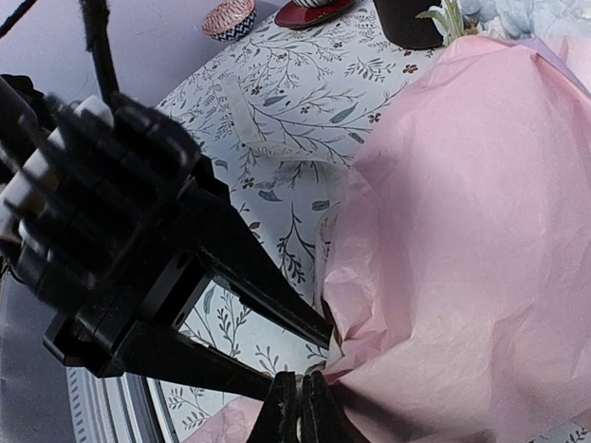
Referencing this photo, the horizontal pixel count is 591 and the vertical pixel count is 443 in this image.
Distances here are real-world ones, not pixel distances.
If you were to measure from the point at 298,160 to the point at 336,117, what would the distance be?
0.06m

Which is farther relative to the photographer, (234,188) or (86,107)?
(234,188)

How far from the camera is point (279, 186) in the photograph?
300 millimetres

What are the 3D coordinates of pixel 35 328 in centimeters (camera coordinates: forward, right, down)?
(40.5, -44.2, 18.4)

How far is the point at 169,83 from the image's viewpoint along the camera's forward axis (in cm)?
61.1

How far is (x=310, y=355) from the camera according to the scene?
209mm

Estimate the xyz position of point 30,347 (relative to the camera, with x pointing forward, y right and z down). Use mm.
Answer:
(390, -448, 215)

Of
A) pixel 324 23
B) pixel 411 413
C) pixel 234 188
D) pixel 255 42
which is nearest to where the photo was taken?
pixel 411 413

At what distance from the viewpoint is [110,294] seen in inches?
3.88

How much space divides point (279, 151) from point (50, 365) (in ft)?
1.43

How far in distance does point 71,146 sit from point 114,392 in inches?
13.39

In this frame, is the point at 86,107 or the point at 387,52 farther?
the point at 387,52

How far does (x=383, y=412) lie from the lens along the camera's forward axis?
7.3 centimetres

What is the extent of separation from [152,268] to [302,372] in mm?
144

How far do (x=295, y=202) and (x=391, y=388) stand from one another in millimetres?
220

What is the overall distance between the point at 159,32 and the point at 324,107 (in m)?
0.45

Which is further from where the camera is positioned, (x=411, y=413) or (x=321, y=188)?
(x=321, y=188)

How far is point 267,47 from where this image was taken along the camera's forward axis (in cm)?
47.2

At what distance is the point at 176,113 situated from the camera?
19.69 inches

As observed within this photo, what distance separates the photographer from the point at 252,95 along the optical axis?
16.08 inches

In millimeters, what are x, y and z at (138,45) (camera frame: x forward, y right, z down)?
(528, -316, -353)

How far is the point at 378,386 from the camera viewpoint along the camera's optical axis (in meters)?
0.07

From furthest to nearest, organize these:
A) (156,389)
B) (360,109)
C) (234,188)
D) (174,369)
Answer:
1. (234,188)
2. (360,109)
3. (156,389)
4. (174,369)
